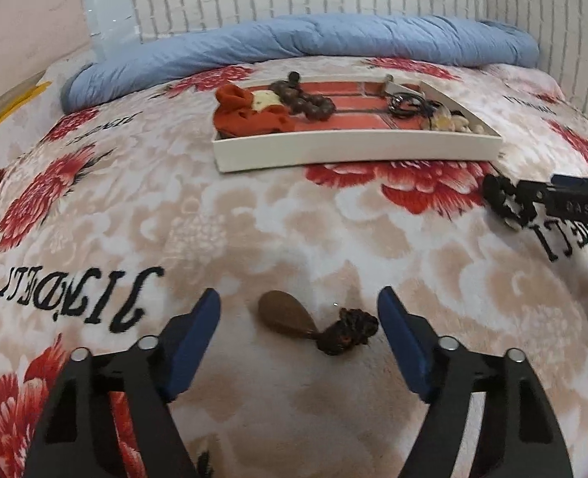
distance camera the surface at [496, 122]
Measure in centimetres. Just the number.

31.5

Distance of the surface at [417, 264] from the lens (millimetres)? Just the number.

159

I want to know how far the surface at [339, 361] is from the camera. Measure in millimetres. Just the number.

124

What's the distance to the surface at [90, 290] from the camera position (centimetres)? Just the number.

15.7

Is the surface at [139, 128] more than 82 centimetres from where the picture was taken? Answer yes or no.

no

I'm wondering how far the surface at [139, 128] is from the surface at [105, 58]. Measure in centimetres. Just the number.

105.2

